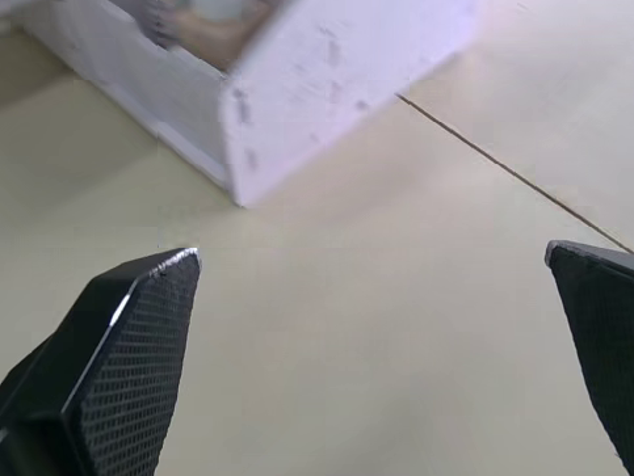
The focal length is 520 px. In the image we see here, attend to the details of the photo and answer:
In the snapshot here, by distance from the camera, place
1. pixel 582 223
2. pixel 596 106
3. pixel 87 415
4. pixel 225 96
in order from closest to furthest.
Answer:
1. pixel 87 415
2. pixel 225 96
3. pixel 582 223
4. pixel 596 106

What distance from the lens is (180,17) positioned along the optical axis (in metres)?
0.233

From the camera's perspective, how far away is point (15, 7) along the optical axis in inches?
9.09

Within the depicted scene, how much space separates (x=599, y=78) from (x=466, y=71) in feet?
0.276

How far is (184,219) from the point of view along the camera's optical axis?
0.253 m

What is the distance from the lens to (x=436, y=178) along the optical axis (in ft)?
0.883

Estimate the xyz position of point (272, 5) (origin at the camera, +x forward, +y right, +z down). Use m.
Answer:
(0.206, -0.018, -0.094)

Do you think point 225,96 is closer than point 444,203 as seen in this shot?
Yes

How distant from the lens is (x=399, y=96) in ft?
1.000

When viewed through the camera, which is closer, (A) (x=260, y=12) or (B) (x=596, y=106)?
(A) (x=260, y=12)

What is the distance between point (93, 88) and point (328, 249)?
190 mm

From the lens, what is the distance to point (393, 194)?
0.262 meters

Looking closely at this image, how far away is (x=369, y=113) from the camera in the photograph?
29.0 cm

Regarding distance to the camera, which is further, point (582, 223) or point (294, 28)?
point (582, 223)

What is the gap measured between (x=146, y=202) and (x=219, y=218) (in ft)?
0.130

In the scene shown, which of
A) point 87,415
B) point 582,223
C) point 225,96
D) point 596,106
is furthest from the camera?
point 596,106

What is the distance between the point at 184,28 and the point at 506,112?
0.613 feet

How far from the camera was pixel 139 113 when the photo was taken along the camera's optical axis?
283 millimetres

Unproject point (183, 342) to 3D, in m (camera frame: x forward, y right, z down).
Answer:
(0.093, -0.024, 0.019)

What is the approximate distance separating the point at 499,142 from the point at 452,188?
0.047 m

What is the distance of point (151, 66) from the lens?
239mm

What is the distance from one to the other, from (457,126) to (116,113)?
200 millimetres

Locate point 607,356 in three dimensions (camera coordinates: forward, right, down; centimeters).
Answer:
(8.1, 4.6, 1.9)
